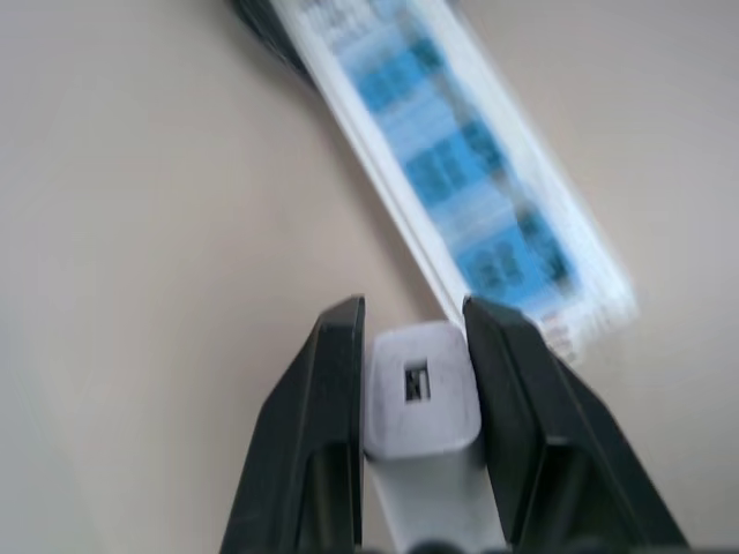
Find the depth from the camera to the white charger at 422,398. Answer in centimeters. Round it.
8 cm
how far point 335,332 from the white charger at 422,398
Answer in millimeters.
20 mm
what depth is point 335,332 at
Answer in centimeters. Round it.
8 cm
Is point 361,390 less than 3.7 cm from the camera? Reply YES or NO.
NO
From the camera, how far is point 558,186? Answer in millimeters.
151 mm
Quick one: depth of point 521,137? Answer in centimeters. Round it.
15 cm
